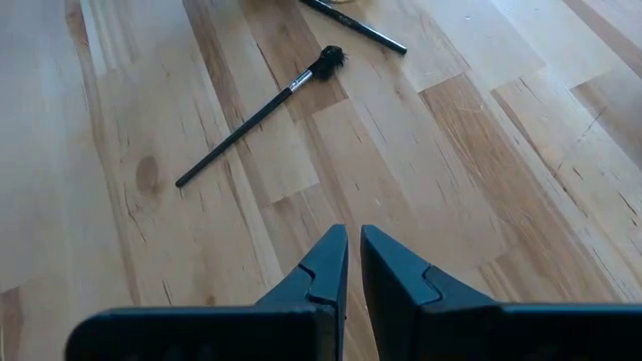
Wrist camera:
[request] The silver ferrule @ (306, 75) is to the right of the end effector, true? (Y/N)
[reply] N
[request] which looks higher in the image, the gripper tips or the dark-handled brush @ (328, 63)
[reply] The dark-handled brush @ (328, 63) is higher in the image.
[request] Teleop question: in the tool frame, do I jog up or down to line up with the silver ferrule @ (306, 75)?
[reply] To aim directly at the silver ferrule @ (306, 75), the end effector must shift, in its own frame, up.
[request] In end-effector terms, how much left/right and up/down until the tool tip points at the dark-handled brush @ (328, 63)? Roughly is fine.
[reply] The move is 9 mm left and 53 mm up.
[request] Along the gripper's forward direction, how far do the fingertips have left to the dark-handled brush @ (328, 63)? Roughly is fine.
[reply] 156 mm in the pointing direction.
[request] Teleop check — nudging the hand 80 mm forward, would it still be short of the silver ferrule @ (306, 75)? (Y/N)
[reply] Y
